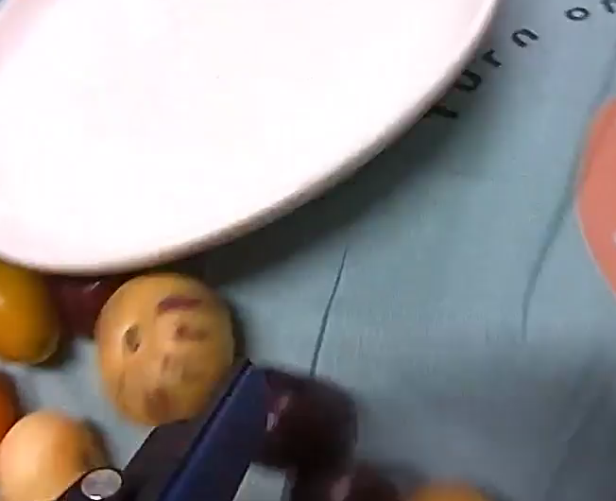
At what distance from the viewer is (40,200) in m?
0.216

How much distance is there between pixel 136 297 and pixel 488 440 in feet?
0.346

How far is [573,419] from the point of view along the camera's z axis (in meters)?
0.141

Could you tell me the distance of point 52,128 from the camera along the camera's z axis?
0.242 metres

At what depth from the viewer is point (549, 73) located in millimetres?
189

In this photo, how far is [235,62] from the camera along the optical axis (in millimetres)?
227

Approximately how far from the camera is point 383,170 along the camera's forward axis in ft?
0.621

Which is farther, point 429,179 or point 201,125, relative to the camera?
point 201,125

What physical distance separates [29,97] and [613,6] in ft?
0.877

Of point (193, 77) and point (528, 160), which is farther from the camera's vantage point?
point (193, 77)

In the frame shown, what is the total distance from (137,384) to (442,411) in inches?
3.32

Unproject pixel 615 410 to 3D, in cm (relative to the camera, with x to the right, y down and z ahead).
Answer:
(8.1, 4.5, 13.8)

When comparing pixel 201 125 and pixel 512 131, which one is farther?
pixel 201 125

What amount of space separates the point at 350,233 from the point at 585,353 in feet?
0.263

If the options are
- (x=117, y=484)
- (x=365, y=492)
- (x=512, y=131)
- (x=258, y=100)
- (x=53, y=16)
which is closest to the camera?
(x=117, y=484)

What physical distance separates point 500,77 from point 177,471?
171 millimetres

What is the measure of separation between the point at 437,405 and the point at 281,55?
0.145m

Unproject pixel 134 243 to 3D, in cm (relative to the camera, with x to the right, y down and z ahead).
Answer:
(-5.1, -0.1, 16.4)

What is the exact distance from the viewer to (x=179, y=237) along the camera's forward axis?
0.519ft

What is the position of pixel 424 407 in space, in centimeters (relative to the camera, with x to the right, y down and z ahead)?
(3.1, 4.4, 15.4)

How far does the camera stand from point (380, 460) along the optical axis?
15.2cm

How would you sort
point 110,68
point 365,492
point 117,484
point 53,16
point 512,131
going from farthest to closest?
point 53,16, point 110,68, point 512,131, point 365,492, point 117,484

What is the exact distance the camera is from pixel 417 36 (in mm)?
201
